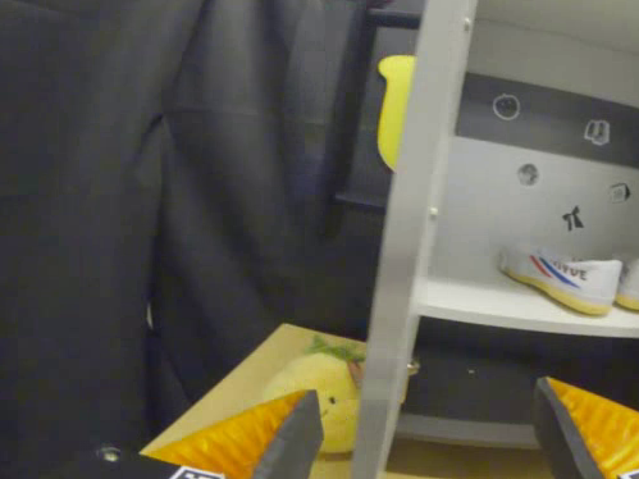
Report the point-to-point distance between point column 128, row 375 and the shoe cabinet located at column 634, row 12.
141.3 centimetres

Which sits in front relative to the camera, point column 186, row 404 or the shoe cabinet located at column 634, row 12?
The shoe cabinet located at column 634, row 12

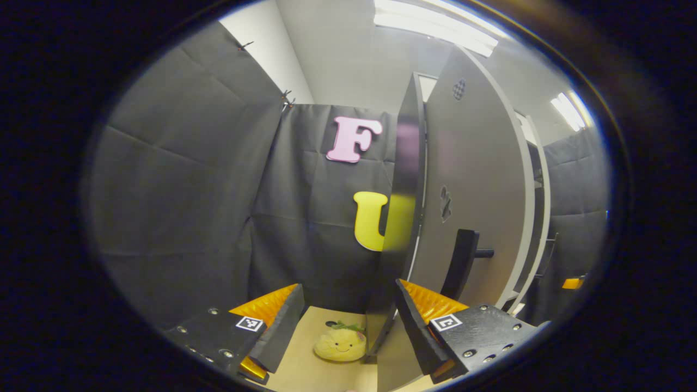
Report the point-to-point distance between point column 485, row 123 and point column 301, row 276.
102.0 centimetres

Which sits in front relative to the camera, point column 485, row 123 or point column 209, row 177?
Point column 485, row 123

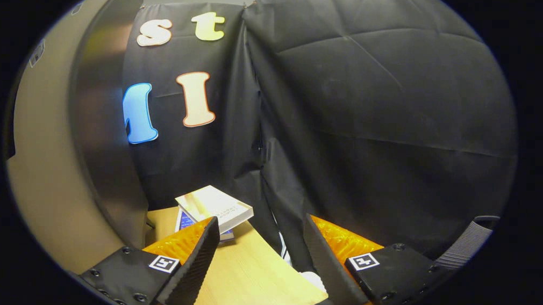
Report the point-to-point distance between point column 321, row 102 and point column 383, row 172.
33.9 centimetres

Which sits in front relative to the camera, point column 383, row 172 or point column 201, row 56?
Point column 383, row 172

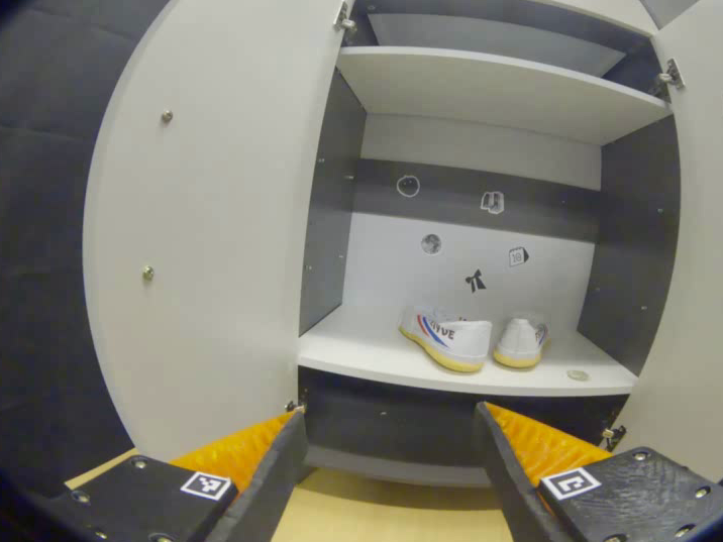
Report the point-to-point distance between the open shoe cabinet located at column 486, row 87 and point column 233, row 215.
41.8 centimetres

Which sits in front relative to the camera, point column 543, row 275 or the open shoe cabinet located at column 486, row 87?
The open shoe cabinet located at column 486, row 87

